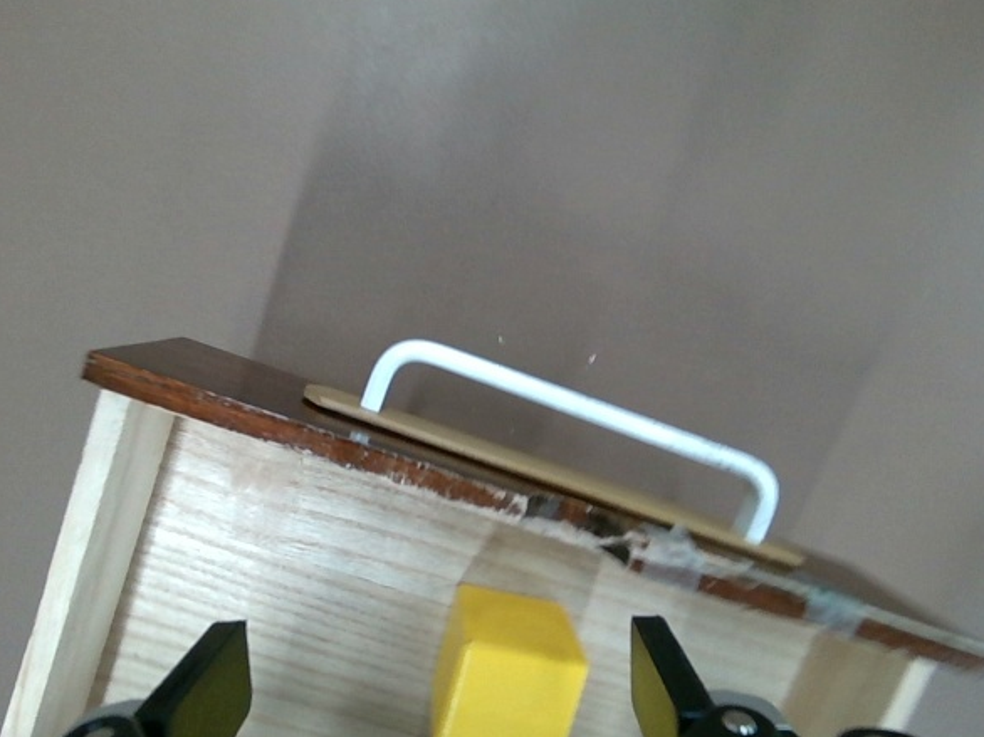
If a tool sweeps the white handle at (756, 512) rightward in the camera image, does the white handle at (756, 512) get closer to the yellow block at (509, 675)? no
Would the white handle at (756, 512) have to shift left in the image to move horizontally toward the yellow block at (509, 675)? yes
